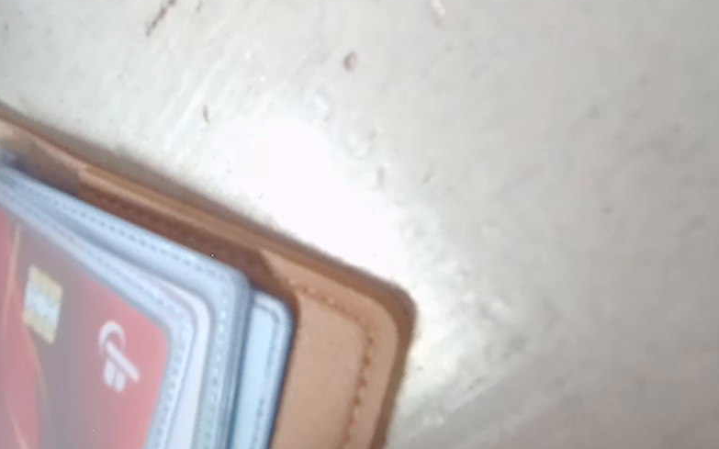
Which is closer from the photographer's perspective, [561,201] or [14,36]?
[561,201]

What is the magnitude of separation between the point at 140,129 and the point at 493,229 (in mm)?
57

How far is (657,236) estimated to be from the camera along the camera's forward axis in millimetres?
68

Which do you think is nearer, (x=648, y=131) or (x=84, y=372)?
(x=648, y=131)

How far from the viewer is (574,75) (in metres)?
0.07

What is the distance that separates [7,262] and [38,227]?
0.036ft

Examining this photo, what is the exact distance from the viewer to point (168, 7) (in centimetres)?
8.8

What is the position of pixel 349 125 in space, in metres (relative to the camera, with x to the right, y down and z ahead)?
(-0.002, -0.012, 0.080)

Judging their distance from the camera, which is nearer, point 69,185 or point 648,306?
point 648,306

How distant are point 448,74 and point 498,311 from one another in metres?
0.03

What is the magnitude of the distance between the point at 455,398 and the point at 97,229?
0.06 meters

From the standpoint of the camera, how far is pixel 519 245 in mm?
74

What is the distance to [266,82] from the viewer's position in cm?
8.3

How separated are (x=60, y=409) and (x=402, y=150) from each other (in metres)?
0.07

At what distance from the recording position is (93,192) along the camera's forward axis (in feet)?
0.33

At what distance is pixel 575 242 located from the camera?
0.07m

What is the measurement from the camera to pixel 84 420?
0.322 ft

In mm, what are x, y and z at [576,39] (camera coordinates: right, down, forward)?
(22, -18, 67)

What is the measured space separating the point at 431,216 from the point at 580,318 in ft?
0.06

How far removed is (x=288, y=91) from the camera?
3.24 inches

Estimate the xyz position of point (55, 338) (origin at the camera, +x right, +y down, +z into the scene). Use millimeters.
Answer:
(-51, 18, 97)
